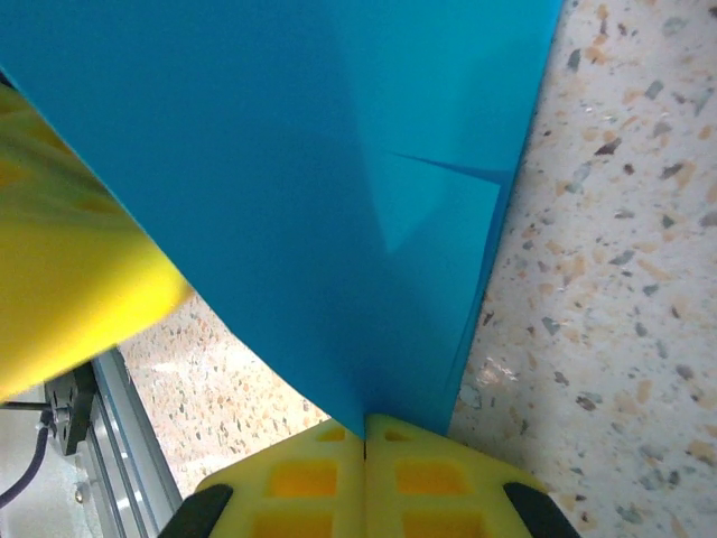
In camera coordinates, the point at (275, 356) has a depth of 3.2 inches.
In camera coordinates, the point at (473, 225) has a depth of 3.0 inches.
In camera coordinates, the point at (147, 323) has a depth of 2.9 inches.
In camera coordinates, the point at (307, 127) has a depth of 3.0 inches.
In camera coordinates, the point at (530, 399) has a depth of 2.9 inches.
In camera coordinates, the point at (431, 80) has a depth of 2.9 inches.
